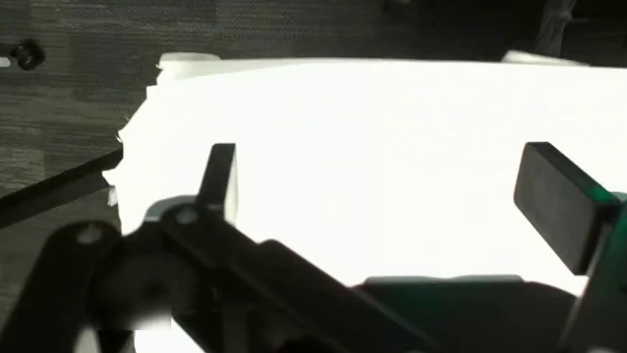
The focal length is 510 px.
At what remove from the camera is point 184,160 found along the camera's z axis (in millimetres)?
421

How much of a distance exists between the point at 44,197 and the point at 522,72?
1499 millimetres

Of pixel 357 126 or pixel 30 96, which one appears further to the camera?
pixel 30 96

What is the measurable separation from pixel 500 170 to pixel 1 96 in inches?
61.72

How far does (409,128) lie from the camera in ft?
1.391

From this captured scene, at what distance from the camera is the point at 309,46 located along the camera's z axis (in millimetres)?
1337

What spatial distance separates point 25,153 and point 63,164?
5.19 inches

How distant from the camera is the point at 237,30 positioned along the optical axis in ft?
4.454

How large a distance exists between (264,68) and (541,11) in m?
1.084

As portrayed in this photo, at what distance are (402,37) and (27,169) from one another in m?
1.187

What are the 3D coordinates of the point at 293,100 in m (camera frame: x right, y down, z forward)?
(-0.017, -0.063, 0.417)

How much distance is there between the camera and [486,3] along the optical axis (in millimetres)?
1261

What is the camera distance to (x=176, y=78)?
16.10 inches

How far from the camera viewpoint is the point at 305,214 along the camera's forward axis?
437 mm

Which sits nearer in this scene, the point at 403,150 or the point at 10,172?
the point at 403,150

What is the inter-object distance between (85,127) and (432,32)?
1027 mm

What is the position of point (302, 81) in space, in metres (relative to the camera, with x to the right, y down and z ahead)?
(-0.010, -0.080, 0.418)

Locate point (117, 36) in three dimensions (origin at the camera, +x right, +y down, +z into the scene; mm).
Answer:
(-562, -401, 1413)

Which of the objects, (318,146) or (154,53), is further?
(154,53)

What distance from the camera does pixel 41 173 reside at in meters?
1.536

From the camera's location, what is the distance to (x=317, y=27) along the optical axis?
132.5 cm
